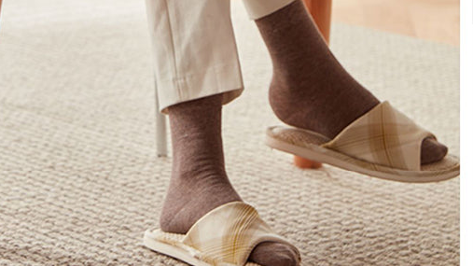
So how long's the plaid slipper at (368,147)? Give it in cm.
About 25.3 centimeters.
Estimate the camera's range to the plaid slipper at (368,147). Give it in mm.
About 2412 millimeters.
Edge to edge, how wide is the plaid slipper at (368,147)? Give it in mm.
About 91 millimeters.
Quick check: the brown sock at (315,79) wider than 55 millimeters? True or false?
True.
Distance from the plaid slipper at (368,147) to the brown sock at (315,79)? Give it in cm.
About 11.0 centimeters.
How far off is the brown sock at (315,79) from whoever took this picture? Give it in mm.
About 2426 millimeters.
